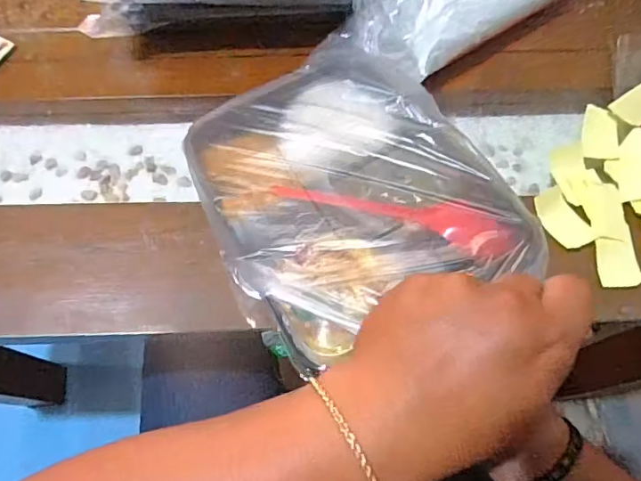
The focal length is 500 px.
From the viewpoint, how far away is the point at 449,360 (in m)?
0.21

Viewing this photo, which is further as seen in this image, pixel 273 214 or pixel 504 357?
pixel 273 214

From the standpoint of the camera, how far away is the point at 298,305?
0.29 metres

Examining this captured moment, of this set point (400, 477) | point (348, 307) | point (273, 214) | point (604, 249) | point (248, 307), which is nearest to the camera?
point (400, 477)

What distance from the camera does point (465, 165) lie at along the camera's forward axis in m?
0.33

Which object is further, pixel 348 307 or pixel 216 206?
pixel 216 206

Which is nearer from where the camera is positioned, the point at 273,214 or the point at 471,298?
the point at 471,298

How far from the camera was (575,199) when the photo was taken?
0.42 m

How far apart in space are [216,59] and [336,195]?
0.762 feet

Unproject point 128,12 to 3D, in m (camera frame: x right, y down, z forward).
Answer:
(-0.171, -0.204, 0.437)

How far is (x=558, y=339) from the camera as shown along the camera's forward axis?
211mm

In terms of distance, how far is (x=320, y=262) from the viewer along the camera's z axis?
0.976 ft

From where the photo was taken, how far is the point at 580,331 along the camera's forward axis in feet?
0.72

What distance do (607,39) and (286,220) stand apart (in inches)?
14.76

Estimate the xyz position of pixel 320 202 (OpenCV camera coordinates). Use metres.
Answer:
(0.000, -0.025, 0.323)

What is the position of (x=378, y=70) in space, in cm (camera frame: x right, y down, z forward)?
(4.4, -12.8, 37.8)

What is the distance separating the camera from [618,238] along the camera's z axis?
407mm

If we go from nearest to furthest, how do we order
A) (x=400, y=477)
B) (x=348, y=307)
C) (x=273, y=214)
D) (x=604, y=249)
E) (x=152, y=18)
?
(x=400, y=477) < (x=348, y=307) < (x=273, y=214) < (x=604, y=249) < (x=152, y=18)

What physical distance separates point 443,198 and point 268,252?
0.12 meters

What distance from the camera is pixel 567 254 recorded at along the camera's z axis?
0.40 metres

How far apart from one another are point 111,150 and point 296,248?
26.3 centimetres

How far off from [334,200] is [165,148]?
224mm

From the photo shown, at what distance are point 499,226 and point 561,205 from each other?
147 millimetres
